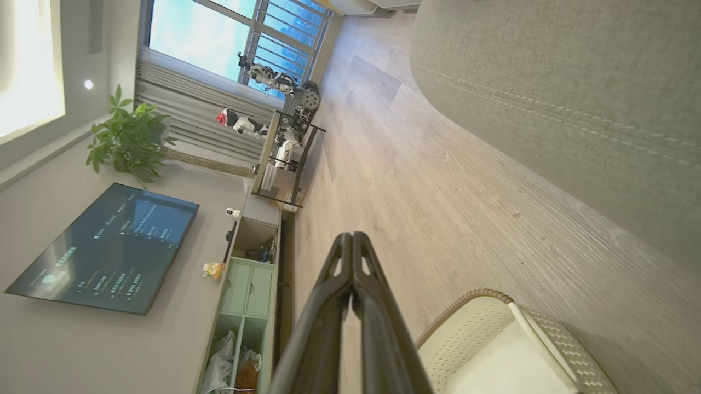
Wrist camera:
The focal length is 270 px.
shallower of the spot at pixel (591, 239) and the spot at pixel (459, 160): The spot at pixel (591, 239)
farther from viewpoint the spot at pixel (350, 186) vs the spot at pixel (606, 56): The spot at pixel (350, 186)
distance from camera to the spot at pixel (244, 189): 3.21 m
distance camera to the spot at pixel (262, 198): 2.61 m
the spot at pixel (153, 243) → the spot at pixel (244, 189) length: 1.15 m
